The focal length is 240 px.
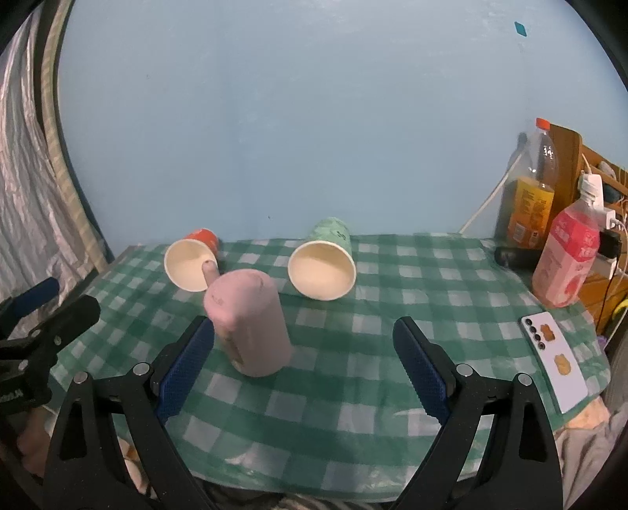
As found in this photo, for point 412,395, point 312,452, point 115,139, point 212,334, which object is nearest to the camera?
point 212,334

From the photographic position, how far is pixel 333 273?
1.168ft

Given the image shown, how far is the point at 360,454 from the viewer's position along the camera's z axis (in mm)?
150

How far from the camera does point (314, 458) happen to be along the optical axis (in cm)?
15.2

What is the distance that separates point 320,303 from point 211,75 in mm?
416

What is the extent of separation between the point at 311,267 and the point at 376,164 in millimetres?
204

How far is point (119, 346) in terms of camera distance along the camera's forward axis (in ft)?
0.842

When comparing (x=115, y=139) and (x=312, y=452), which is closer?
(x=312, y=452)

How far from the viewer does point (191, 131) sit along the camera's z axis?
37.2 cm

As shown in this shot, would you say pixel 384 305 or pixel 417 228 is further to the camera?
pixel 417 228

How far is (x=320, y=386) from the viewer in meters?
0.215

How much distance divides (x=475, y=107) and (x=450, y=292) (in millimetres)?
319

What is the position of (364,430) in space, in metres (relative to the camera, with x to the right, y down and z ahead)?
(0.053, 0.155, 0.169)

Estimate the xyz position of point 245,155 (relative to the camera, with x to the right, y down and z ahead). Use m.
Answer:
(-0.103, -0.176, 0.391)

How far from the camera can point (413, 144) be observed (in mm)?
343

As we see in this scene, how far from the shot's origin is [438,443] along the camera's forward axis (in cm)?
3.9

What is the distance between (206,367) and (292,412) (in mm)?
113

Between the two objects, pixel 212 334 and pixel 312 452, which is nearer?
pixel 212 334

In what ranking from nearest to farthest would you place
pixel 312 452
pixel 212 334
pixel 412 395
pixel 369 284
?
pixel 212 334
pixel 312 452
pixel 412 395
pixel 369 284

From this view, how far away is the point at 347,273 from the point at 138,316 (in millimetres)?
328

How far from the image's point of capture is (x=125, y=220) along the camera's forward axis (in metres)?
0.502

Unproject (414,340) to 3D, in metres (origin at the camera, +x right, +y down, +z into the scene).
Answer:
(0.044, 0.034, 0.086)

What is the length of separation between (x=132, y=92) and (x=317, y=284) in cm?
53.9
